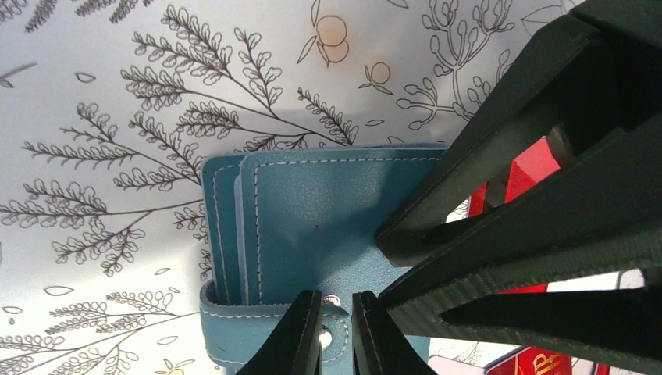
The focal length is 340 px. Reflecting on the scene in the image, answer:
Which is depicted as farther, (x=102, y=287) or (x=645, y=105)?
(x=102, y=287)

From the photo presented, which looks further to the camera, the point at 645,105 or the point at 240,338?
the point at 240,338

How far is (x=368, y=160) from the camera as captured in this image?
100 millimetres

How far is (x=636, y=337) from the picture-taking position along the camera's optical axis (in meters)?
0.074

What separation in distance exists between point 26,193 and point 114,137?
1.10 inches

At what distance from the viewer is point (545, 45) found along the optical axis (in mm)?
83

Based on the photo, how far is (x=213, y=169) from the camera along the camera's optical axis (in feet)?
0.326

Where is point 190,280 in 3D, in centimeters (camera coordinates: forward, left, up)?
(11.3, 4.8, -3.1)

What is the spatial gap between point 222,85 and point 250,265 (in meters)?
0.052

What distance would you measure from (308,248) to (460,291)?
0.149 ft

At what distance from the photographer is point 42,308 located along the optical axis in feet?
0.335

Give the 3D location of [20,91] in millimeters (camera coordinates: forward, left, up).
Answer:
(85, 79, 24)

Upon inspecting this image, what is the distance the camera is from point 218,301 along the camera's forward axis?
10.6 cm

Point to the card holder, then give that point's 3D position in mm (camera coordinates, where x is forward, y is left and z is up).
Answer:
(312,219), at (99, 6, -10)

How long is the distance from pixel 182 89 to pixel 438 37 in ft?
0.270

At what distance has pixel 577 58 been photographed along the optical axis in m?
0.074

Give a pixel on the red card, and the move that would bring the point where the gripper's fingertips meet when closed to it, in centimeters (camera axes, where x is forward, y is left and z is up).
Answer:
[531,168], offset (4.3, -8.0, 4.2)

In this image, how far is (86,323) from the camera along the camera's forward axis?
0.352 ft

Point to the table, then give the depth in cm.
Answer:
[101, 94], 9.0 cm

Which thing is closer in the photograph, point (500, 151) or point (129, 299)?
point (500, 151)
